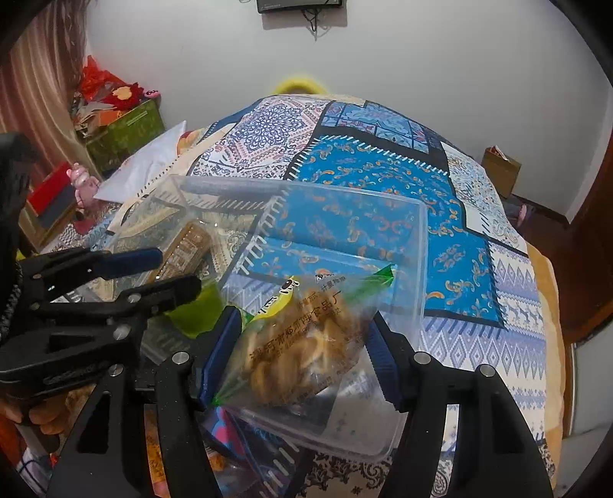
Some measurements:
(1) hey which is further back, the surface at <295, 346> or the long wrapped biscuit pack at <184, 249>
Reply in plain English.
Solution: Of the surface at <295, 346> and the long wrapped biscuit pack at <184, 249>, the camera is farther from the long wrapped biscuit pack at <184, 249>.
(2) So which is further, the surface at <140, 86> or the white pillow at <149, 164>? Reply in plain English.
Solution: Of the surface at <140, 86> and the white pillow at <149, 164>, the more distant from the viewpoint is the surface at <140, 86>.
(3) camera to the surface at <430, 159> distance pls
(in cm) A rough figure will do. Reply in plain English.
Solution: In camera coordinates, the surface at <430, 159> has a depth of 32 cm.
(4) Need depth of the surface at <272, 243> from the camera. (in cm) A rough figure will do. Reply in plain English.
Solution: The camera is separated from the surface at <272, 243> by 24 cm.
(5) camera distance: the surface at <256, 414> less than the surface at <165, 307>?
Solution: No
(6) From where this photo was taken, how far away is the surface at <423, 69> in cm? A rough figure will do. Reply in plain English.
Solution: The depth of the surface at <423, 69> is 75 cm.
